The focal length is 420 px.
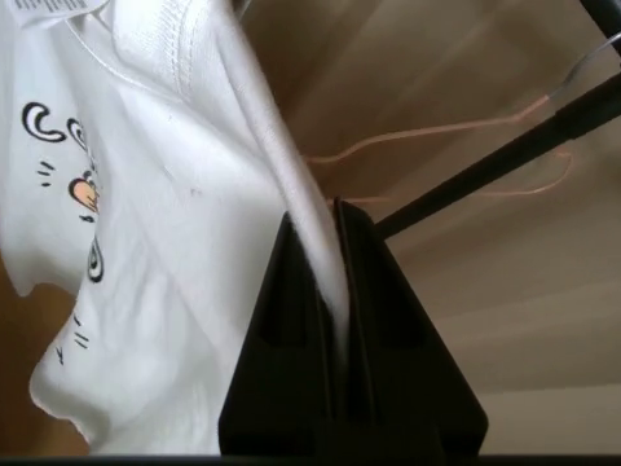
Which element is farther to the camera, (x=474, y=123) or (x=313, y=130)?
(x=313, y=130)

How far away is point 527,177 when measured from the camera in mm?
520

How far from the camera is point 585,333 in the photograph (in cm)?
55.9

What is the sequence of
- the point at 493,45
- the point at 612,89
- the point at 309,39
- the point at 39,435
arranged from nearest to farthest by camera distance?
the point at 612,89
the point at 493,45
the point at 309,39
the point at 39,435

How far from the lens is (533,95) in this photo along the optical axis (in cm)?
46.8

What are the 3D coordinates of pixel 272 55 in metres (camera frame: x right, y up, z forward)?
(-0.066, 0.304, 0.708)

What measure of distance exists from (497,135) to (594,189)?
0.121 meters

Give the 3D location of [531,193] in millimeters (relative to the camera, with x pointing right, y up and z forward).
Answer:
(272, 49, 524)

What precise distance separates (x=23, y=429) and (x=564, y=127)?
1170 millimetres

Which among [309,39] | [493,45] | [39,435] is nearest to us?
[493,45]

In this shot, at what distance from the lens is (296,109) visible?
28.85 inches

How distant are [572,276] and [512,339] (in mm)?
153

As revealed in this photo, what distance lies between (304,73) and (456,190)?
39.0cm

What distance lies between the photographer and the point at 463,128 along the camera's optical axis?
542 millimetres

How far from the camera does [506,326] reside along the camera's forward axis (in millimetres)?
641

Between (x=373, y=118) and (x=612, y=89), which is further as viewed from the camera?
(x=373, y=118)

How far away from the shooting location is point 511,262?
0.585 metres

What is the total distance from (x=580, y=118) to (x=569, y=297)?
1.134 ft

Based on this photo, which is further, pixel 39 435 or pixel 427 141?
pixel 39 435

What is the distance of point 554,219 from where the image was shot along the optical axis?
519 mm

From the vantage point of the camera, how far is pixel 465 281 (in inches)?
25.79

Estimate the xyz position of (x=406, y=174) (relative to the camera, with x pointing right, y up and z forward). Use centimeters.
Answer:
(14.5, 8.9, 63.6)

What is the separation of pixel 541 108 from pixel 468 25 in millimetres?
124
